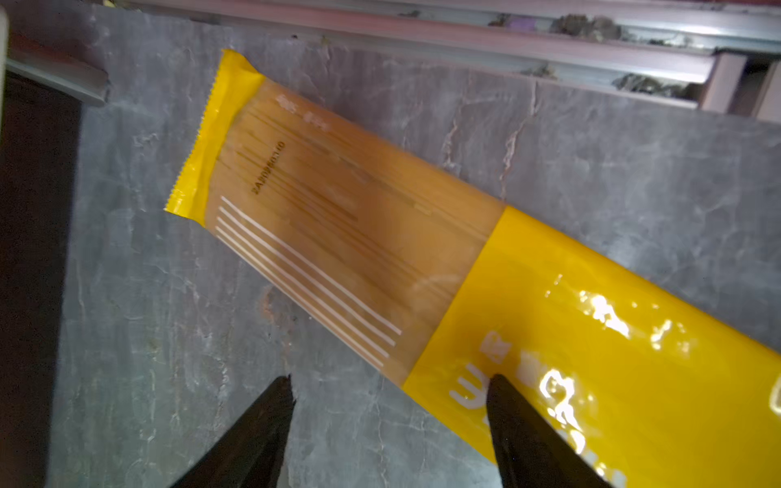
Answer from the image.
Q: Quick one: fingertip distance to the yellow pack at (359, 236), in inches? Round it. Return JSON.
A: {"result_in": 2}
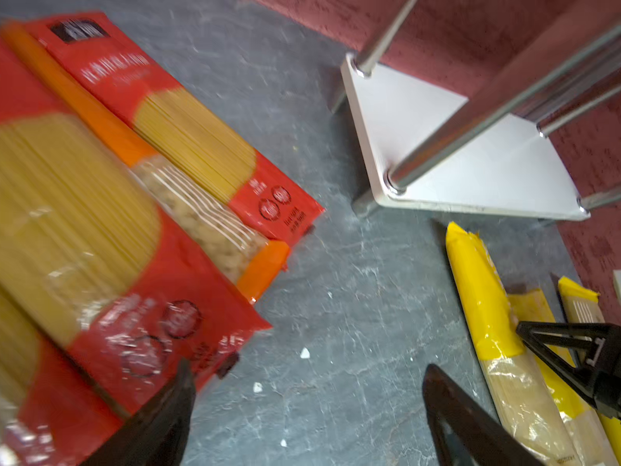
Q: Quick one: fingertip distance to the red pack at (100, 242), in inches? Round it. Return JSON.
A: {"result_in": 5}
